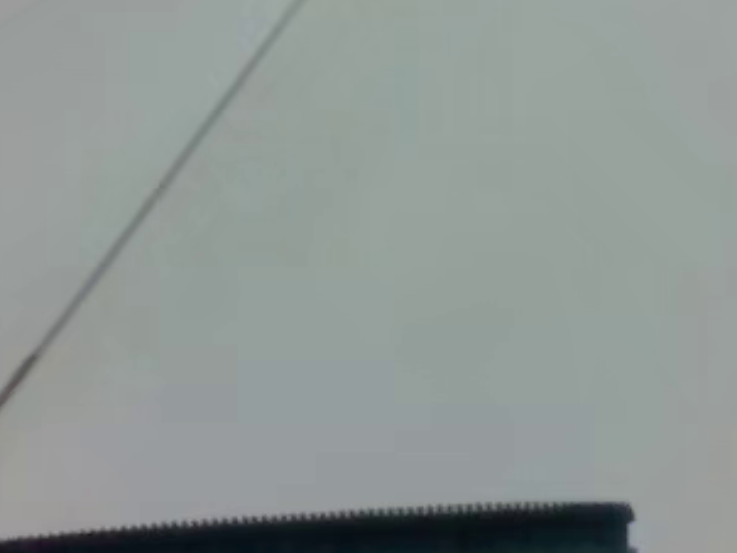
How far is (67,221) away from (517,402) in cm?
17.4

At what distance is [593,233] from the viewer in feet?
1.316

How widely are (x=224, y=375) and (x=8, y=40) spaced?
15.8cm

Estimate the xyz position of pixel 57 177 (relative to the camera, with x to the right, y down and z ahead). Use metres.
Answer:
(-0.103, -0.033, 0.496)

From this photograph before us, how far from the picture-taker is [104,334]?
471mm

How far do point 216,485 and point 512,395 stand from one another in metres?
0.095

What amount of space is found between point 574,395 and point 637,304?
0.029m

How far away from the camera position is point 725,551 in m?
0.360

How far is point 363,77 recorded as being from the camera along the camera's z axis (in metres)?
0.450

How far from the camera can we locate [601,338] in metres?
0.391

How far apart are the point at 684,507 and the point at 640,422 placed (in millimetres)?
25

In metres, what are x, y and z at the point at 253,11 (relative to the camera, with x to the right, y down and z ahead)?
(-0.037, -0.085, 0.474)

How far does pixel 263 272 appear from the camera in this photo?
0.451 m

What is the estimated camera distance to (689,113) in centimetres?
39.6

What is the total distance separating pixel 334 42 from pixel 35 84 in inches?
4.59

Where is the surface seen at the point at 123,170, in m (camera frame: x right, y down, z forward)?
(-0.079, -0.035, 0.483)

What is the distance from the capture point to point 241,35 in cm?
47.3

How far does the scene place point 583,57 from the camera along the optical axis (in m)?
0.417
